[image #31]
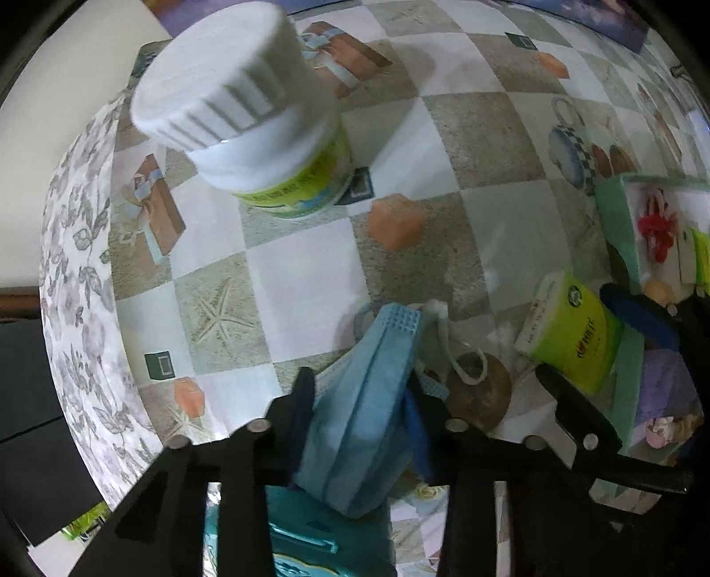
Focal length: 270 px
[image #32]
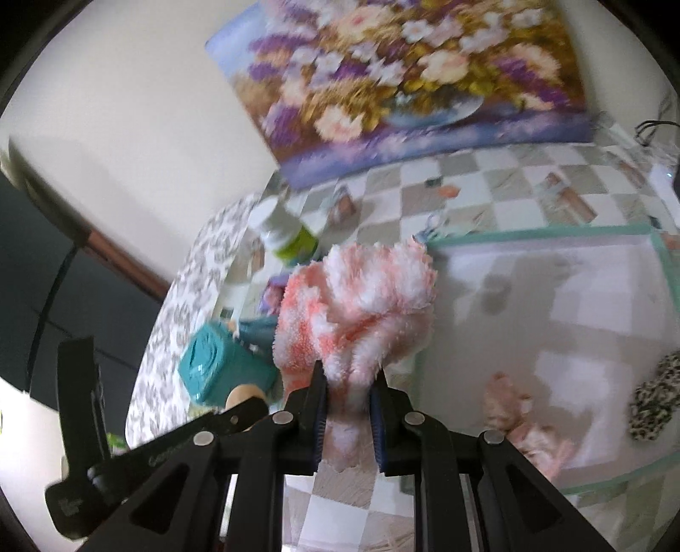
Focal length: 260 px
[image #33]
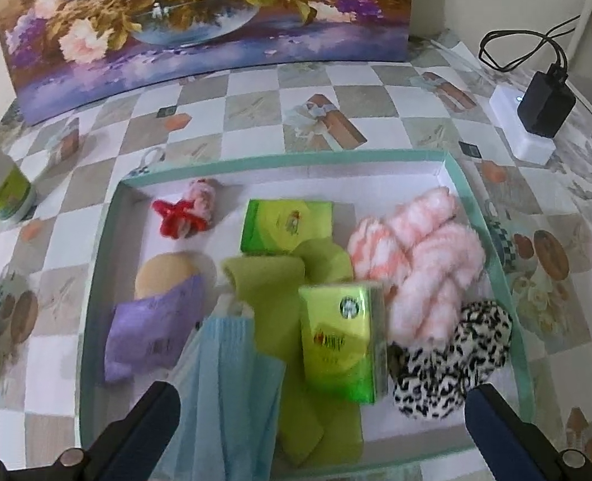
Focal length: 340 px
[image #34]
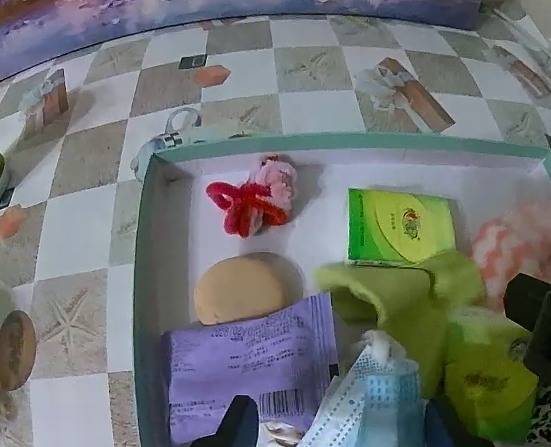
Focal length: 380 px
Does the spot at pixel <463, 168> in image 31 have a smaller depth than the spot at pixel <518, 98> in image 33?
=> yes
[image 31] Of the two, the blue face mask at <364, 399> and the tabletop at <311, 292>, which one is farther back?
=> tabletop
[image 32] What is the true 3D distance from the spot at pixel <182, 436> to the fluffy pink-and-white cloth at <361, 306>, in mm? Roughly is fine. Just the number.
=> 106
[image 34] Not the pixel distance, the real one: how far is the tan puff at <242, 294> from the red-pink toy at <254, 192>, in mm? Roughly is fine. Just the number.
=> 61
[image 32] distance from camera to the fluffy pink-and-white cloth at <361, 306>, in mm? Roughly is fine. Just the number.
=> 101
